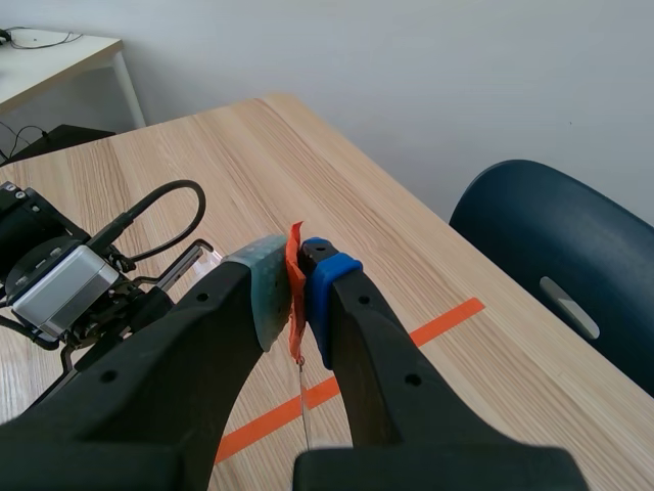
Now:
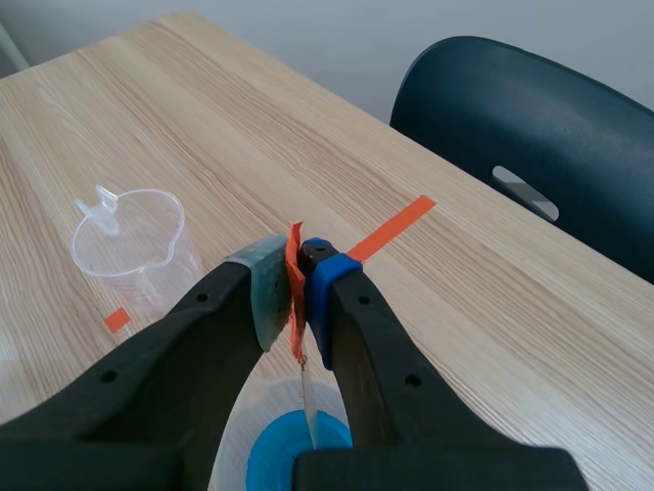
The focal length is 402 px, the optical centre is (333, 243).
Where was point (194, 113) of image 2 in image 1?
[284, 187]
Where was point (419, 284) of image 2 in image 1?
[462, 380]
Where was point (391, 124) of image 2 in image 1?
[451, 224]
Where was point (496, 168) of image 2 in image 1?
[543, 278]
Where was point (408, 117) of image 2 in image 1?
[466, 221]
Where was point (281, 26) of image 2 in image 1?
[363, 112]
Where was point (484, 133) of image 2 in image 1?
[537, 246]
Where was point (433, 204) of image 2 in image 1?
[483, 307]
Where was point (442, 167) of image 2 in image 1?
[495, 273]
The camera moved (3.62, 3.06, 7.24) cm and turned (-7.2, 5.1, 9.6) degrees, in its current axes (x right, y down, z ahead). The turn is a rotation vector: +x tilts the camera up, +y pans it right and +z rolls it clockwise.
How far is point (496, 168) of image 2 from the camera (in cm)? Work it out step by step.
In image 1: (543, 278)
Lens distortion: small
Without the rotation = (543, 278) rotated by (7.2, -5.1, -9.6) degrees = (498, 196)
Parallax in y = 196 - 168 = 28 px
Pixels from centre = 196 - 243 = -47 px
Depth = (focal length * move down - pixels from centre * move ahead) / parallax = (402 * 3.06 - (-47) * 7.24) / 28 = (1230.12 - (-340.28)) / 28 = 1570.4 / 28 = 56.1 cm
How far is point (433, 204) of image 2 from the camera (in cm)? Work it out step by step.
In image 1: (483, 307)
Lens distortion: small
Without the rotation = (483, 307) rotated by (7.2, -5.1, -9.6) degrees = (447, 233)
Parallax in y = 233 - 204 = 29 px
Pixels from centre = 233 - 243 = -10 px
Depth = (focal length * move down - pixels from centre * move ahead) / parallax = (402 * 3.06 - (-10) * 7.24) / 29 = (1230.12 - (-72.4)) / 29 = 1302.52 / 29 = 44.9 cm
